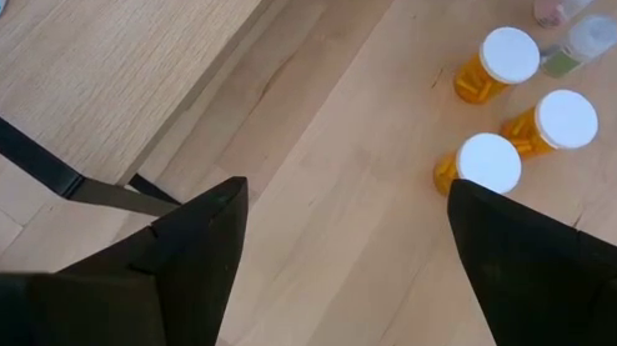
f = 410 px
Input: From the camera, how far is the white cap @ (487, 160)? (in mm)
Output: 277 millimeters
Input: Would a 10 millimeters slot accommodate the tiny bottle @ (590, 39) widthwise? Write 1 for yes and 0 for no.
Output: 0
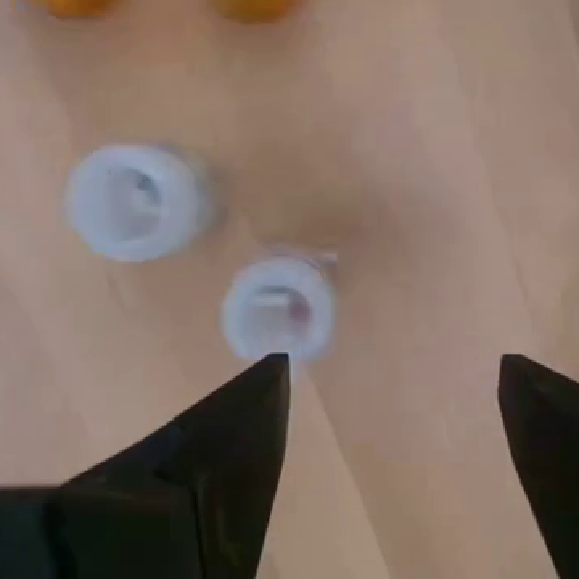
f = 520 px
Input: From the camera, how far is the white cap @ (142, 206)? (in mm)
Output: 143 millimeters
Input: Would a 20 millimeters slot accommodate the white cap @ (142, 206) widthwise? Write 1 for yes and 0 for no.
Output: 0
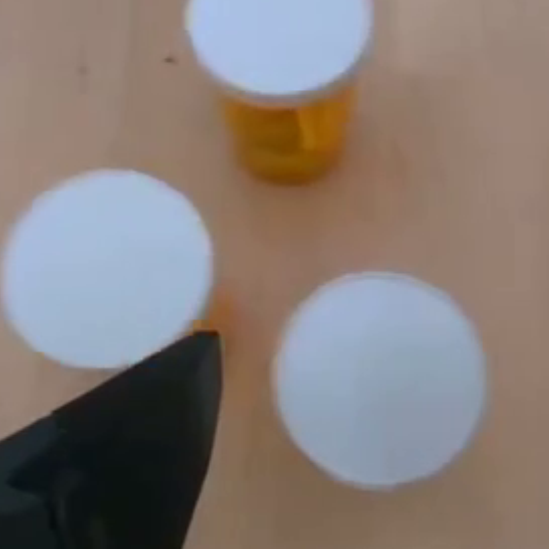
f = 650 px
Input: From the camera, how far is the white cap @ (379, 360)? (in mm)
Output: 138 millimeters
